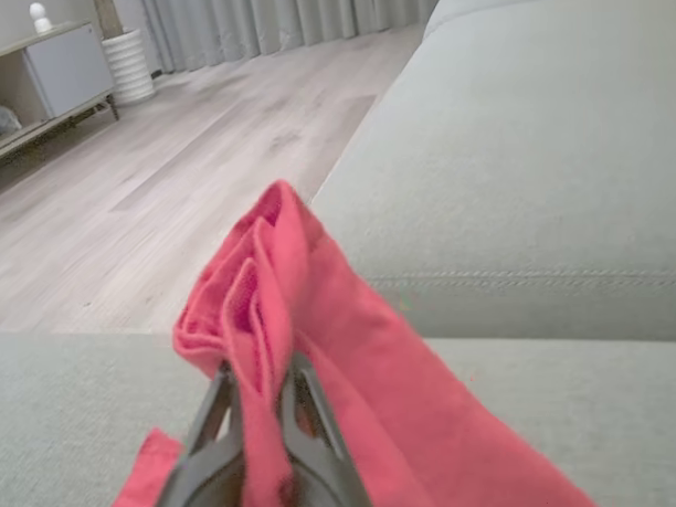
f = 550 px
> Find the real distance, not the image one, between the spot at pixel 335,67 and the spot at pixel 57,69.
1.32 m
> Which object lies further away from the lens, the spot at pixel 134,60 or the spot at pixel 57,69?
the spot at pixel 134,60
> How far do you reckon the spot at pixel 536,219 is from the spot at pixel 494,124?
0.21 m
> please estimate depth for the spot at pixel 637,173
0.52 m
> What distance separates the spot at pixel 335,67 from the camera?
2.85 m
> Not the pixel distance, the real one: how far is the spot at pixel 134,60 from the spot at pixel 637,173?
3.10 m
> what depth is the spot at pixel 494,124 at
0.67 m
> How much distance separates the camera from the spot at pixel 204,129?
2.36 m
